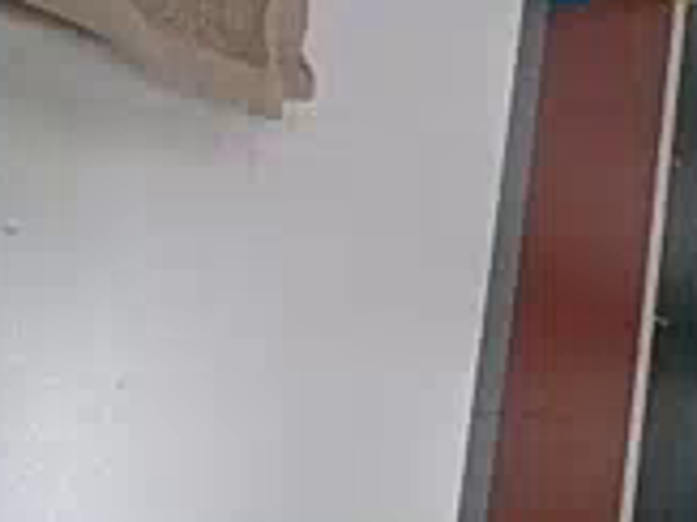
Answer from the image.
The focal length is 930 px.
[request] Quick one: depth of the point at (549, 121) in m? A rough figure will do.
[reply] Roughly 2.3m.
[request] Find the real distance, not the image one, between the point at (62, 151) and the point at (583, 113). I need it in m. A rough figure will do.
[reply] Roughly 2.4m.
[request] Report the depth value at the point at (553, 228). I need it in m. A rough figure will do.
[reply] Roughly 2.4m.
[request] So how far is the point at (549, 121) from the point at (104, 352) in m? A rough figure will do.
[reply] Roughly 2.2m.
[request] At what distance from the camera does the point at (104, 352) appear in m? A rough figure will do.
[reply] Roughly 0.3m.
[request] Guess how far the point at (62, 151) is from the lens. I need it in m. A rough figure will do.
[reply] Roughly 0.3m.
